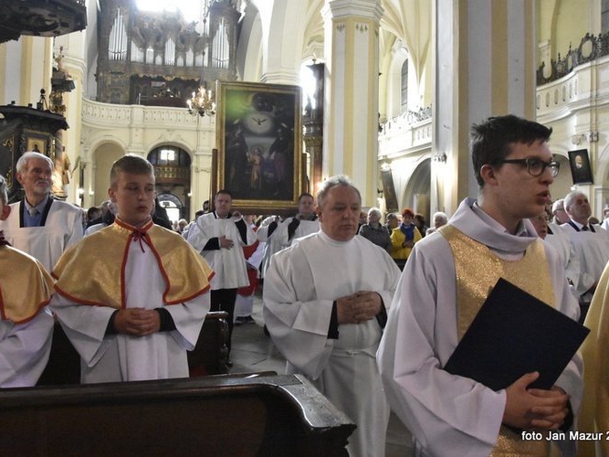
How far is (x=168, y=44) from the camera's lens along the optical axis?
88.1 feet

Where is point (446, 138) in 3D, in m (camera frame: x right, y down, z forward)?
(1.68, -1.06, 6.31)

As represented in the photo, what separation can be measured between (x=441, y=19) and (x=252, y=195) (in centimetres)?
455

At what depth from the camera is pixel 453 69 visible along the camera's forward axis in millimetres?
5941

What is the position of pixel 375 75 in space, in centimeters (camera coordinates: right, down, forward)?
(146, -313, 1099)

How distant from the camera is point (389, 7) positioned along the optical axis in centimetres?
1909

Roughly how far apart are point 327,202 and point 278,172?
23.8 feet

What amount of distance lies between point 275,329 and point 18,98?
8593mm

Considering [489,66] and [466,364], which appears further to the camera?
[489,66]

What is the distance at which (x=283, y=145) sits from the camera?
10.0 meters

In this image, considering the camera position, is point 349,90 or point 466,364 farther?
point 349,90

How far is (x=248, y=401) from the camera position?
178 centimetres

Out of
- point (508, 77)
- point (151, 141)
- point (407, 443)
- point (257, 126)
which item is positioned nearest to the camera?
point (407, 443)

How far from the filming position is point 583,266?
18.7 feet

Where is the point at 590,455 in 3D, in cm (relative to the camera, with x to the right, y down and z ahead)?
(100, 80, 187)

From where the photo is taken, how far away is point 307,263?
2.84 metres

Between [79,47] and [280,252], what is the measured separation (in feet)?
63.6

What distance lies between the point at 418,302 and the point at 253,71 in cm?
2415

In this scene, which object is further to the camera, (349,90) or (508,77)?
(349,90)

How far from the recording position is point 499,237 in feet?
5.51

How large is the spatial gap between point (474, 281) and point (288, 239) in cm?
594

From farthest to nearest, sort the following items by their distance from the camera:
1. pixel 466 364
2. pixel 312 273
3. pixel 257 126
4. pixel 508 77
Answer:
pixel 257 126, pixel 508 77, pixel 312 273, pixel 466 364

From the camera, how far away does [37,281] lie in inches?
88.1
